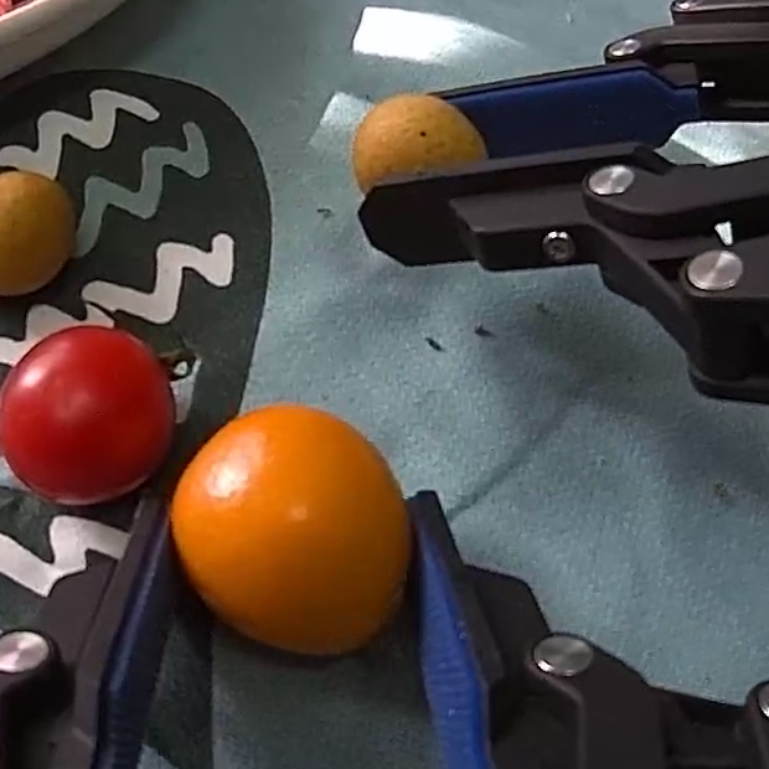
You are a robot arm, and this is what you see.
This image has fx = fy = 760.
Input: Is the orange at (290, 527)'s width bigger than 7 centimetres?
Output: No
Input: Please report the distance between the lens and the orange at (290, 527). Report lengths in cm. Answer in a sentence.
Output: The distance from the camera to the orange at (290, 527) is 10.1 centimetres.
